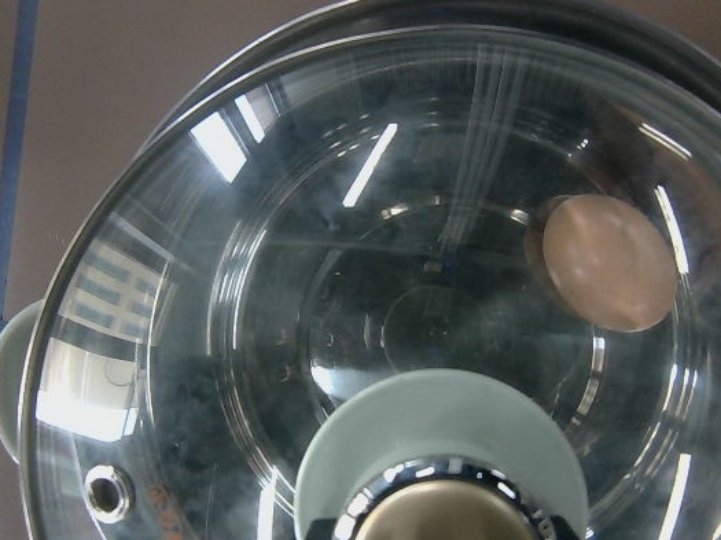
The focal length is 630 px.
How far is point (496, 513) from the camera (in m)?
0.131
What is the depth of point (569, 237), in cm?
24.3
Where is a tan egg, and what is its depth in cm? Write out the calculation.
Position in the image: (610, 264)
Edges: (555, 209), (664, 318)
Size in the image = √((664 − 555)² + (318 − 209)²) = 154 px
Actual size ≈ 5.8 cm
Distance from the camera = focal length × actual size / size in the image = 630 × 5.8 / 154 = 23.7 cm
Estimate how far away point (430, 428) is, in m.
0.156
